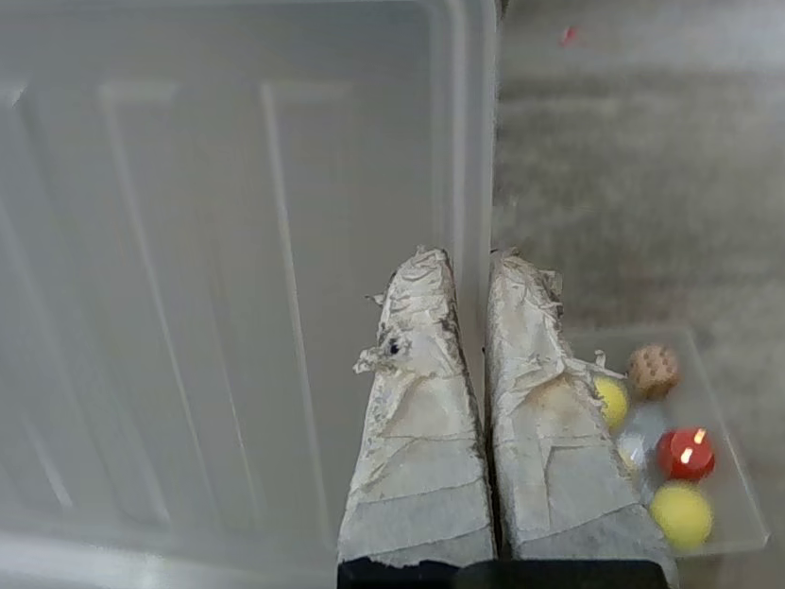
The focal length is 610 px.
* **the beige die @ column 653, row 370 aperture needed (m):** 0.060
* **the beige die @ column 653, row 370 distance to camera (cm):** 74.2
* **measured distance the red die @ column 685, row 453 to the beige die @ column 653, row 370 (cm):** 10.6
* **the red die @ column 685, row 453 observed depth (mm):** 686
